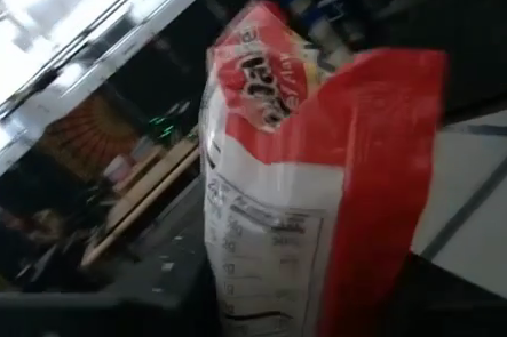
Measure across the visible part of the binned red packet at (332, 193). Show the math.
Physical span ≈ 3.9 cm
Edge pixels: (206, 176), (424, 206)
Span in pixels = √((424 - 206)² + (206 - 176)²) = 220 px
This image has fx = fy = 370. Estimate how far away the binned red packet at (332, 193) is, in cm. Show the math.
Distance from the camera = focal length × physical span / span in pixels = 370 × 3.9 / 220 = 6.6 cm
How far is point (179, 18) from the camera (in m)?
3.844
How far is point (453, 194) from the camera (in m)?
1.814
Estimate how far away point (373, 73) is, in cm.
6.4
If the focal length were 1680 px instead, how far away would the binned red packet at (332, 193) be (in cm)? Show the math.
Distance from the camera = focal length × physical span / span in pixels = 1680 × 3.9 / 220 = 29.8 cm
